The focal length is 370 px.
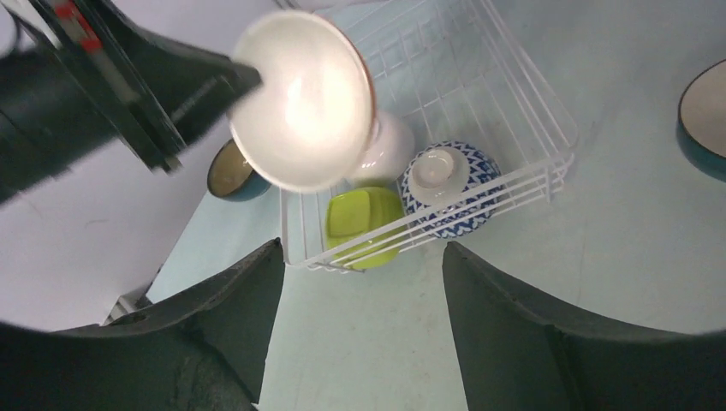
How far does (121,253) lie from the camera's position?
0.721m

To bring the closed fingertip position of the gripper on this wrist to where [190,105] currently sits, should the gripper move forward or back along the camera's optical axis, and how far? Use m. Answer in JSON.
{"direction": "forward", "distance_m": 0.084}

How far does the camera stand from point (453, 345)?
1.247ft

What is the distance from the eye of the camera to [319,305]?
48.7 cm

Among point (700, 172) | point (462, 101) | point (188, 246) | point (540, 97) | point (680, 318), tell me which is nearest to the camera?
point (680, 318)

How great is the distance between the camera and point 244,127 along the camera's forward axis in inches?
10.80

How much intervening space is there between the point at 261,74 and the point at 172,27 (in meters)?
0.571

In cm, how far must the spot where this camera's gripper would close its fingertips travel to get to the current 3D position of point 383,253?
28.0

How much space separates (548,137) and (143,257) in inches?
30.24

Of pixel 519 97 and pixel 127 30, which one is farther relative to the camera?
pixel 519 97

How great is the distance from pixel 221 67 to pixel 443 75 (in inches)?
15.12

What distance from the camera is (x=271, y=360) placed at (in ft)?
1.601

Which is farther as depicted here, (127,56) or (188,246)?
(188,246)

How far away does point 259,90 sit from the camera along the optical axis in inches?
10.73

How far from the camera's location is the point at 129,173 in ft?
2.293

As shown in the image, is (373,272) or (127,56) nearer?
(127,56)

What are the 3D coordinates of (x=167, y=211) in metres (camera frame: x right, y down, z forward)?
(-0.416, 0.013, 0.769)

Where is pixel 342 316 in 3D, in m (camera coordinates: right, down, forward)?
(-0.030, 0.139, 0.463)

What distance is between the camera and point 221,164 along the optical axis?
64.4 centimetres

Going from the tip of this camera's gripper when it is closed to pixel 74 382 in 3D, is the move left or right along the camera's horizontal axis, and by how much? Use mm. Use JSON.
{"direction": "left", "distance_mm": 35}

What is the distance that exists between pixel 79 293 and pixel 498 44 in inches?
33.04

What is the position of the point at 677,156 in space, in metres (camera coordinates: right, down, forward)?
(0.297, -0.047, 0.347)

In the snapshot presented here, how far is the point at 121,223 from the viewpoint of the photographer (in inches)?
27.86

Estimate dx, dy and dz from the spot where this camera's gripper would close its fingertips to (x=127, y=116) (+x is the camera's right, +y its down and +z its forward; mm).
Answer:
(-122, -63, 40)

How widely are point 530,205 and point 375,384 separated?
0.259 metres

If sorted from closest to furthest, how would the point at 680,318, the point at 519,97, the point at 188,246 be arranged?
the point at 680,318, the point at 519,97, the point at 188,246

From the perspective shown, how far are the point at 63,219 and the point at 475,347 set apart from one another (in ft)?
2.537
